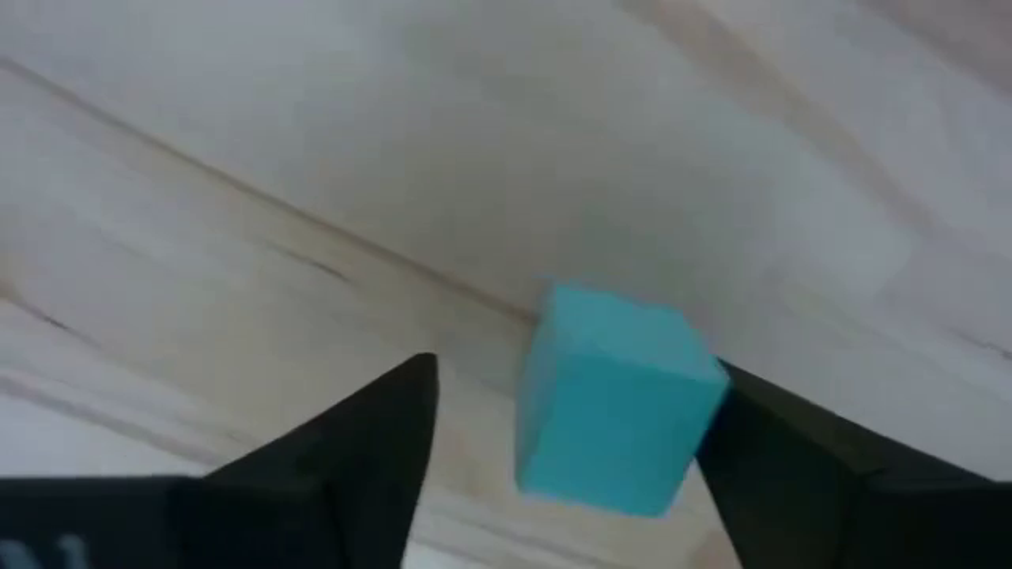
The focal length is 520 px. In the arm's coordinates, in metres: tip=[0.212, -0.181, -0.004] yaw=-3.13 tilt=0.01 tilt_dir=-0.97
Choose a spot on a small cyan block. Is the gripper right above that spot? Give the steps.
Small cyan block: at (623, 386)
Where the gripper would land: (563, 375)
Error right in the image ~ 0.007 m
Error up in the image ~ 0.011 m, after correcting for the viewing angle (in raw pixels, the point is below the landing spot)
Image right, in the arm's axes = (cos(yaw), sin(yaw)) = (cos(-3.13), sin(-3.13)) = (-1.000, -0.012)
Image up, in the arm's axes = (-sin(yaw), cos(yaw)) = (0.012, -1.000)
Move = error right * image right + error up * image up = 0.007 * (-1.000, -0.012) + 0.011 * (0.012, -1.000) = (-0.007, -0.011) m
Goal = tip + move = (0.212, -0.181) + (-0.007, -0.011) = (0.205, -0.192) m
Distance to move = sqrt((-0.007)**2 + (-0.011)**2) = 0.013 m
Lined up (within 0.02 m)? 0.013 < 0.02, so yes
